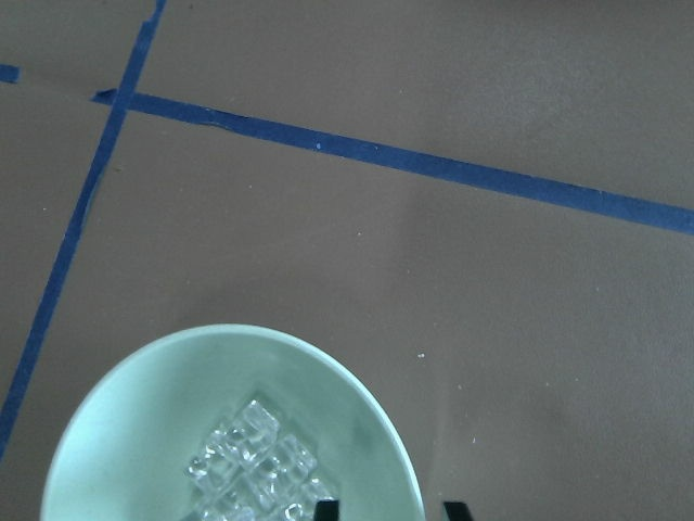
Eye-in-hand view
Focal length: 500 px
**Question:** distance camera the round mint-green bowl near <130, 433>
**Answer:** About 197 mm.

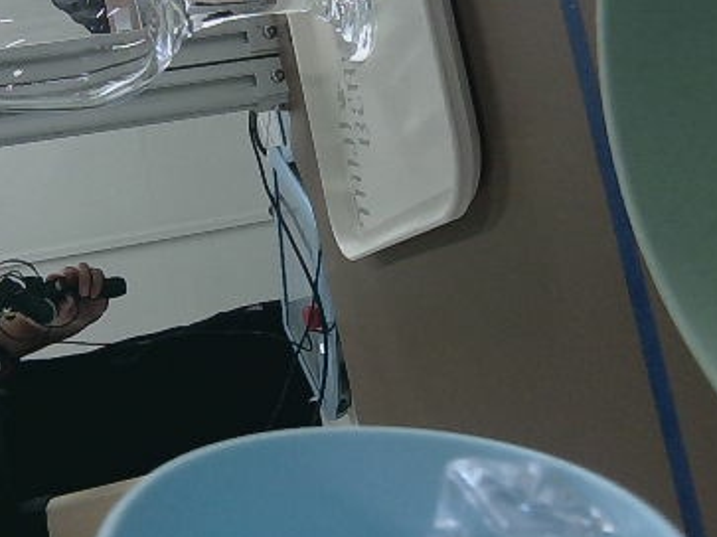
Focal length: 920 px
**Question:** distance camera the point at <194, 346>
**Answer:** About 1610 mm.

